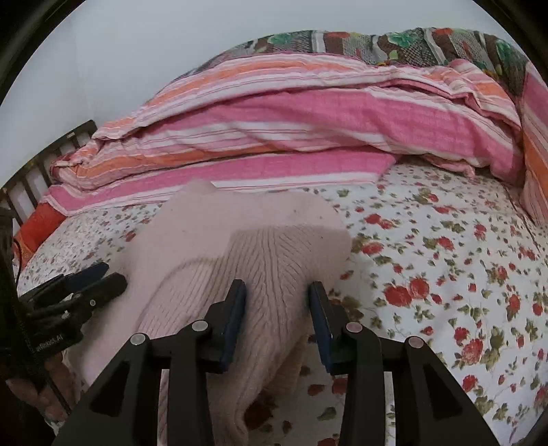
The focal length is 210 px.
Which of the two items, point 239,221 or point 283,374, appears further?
point 239,221

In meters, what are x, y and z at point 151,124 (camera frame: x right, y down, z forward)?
(-0.284, -0.244, 0.365)

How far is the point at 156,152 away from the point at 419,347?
0.511 m

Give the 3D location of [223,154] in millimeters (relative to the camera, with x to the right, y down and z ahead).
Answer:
(-104, -149, 372)

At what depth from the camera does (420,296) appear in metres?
0.132

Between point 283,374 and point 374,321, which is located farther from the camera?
point 374,321

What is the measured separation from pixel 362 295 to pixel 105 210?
1.915ft

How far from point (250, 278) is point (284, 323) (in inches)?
1.49

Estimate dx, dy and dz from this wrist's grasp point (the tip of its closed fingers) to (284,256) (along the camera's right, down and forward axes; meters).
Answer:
(0.003, -0.022, 0.013)

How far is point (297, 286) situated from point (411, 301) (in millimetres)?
92

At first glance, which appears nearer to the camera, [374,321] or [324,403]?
[324,403]

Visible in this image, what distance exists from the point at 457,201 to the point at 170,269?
351mm

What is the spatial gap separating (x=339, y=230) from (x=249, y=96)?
0.279 meters

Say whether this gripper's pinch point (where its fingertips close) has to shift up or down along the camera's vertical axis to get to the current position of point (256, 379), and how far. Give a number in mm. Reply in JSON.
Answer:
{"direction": "down", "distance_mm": 34}

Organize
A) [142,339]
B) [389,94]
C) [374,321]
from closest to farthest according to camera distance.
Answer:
[142,339] < [374,321] < [389,94]

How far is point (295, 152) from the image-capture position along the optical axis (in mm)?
347

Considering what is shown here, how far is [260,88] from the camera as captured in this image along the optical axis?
11.01 inches

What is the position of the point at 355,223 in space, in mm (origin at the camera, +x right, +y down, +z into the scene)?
(84, -12, 220)

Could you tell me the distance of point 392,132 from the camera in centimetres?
25.9

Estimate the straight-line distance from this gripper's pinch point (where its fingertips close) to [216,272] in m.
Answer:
0.047

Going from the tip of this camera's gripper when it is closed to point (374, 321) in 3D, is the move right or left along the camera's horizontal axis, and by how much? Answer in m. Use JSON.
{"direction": "right", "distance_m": 0.066}

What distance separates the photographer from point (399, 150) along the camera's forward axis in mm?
284

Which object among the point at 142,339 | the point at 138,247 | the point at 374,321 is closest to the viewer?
the point at 142,339

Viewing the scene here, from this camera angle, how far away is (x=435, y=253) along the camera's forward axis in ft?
0.530

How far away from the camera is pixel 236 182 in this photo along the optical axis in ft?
1.084

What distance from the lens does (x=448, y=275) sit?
13.8 centimetres

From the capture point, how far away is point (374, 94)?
0.246 meters
